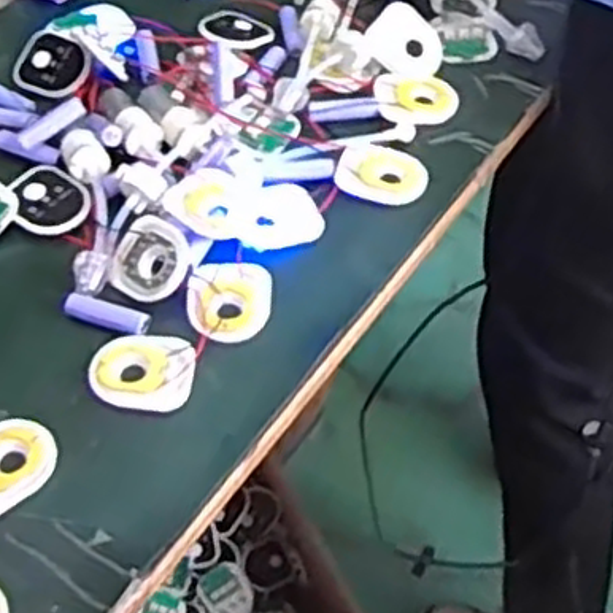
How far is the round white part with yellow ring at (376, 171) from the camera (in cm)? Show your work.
Opposite edges: (337, 163), (427, 186)
True span ~ 6.2 cm
Apparent span = sqrt((427 - 337)**2 + (186 - 163)**2) = 93 px
Focal length ~ 980 px
Depth = focal length * true span / apparent span = 980 * 6.2 / 93 = 65.3 cm
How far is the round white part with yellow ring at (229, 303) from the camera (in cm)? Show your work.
Opposite edges: (185, 303), (272, 303)
True span ~ 5.2 cm
Apparent span = 272 - 185 = 87 px
Depth = focal length * true span / apparent span = 980 * 5.2 / 87 = 58.6 cm
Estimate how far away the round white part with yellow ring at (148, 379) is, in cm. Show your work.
Opposite edges: (87, 374), (195, 374)
True span ~ 6.1 cm
Apparent span = 195 - 87 = 108 px
Depth = focal length * true span / apparent span = 980 * 6.1 / 108 = 55.4 cm
